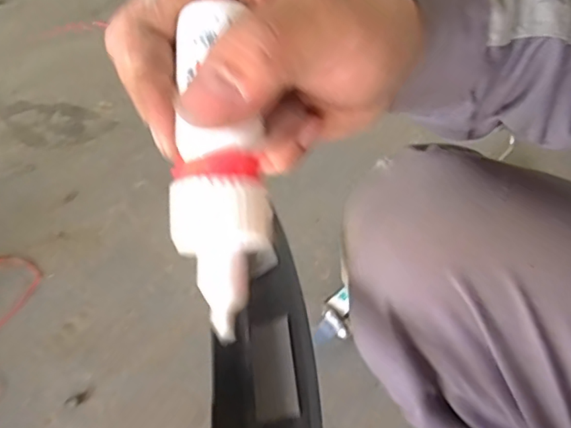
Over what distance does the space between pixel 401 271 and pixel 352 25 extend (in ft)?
0.58

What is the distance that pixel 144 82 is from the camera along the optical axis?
171 mm

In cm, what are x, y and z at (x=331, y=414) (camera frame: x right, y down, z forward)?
(5.5, 23.1, 65.1)

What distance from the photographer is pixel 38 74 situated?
921mm

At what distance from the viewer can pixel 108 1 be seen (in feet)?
3.26

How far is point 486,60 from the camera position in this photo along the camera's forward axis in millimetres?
248

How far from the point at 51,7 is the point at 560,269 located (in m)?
1.01

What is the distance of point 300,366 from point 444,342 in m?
0.09

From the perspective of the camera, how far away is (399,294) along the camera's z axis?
31.4 cm

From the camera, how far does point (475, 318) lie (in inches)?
11.99

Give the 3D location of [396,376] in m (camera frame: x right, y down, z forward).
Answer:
(0.070, 0.100, 0.346)

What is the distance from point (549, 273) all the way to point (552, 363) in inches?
2.11

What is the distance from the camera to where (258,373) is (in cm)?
29.8

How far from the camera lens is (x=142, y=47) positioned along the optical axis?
17.0cm

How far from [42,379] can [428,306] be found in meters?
0.56

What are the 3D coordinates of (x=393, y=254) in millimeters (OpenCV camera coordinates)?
(62, 22, 311)

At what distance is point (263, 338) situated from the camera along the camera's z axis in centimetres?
31.0
